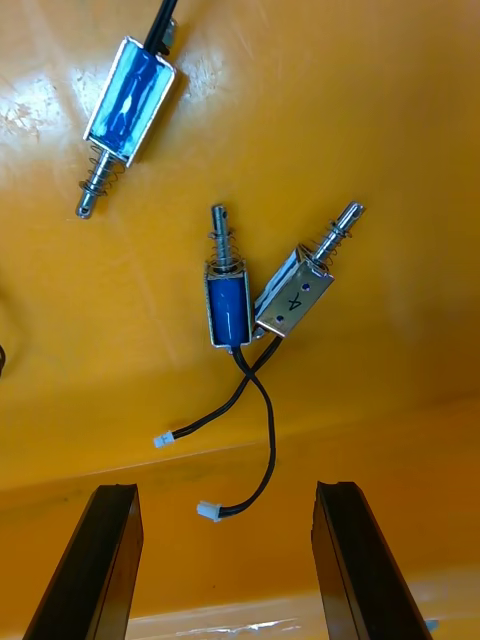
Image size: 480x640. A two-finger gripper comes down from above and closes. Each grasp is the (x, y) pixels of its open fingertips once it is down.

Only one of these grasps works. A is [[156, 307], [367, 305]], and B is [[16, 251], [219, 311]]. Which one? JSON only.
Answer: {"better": "A", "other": "finger_hits_object"}

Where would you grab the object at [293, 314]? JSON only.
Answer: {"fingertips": [[171, 288], [319, 325]]}

